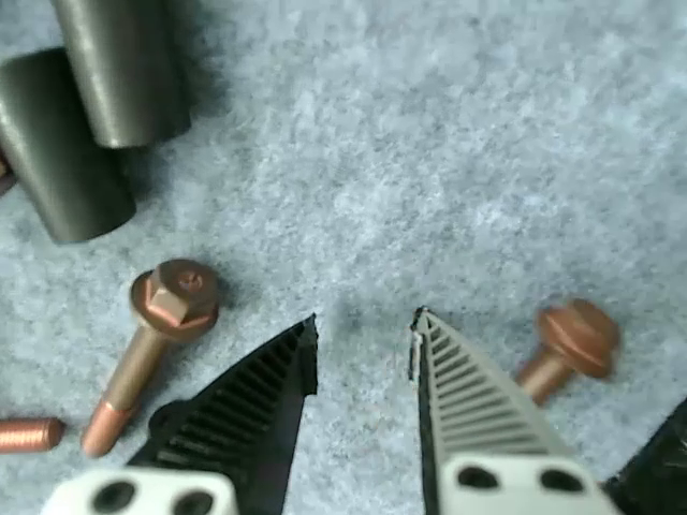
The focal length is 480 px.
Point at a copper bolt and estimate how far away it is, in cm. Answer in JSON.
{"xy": [581, 337], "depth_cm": 11.3}
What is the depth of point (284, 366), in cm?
10.8
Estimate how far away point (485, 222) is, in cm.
10.9
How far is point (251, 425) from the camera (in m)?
0.091
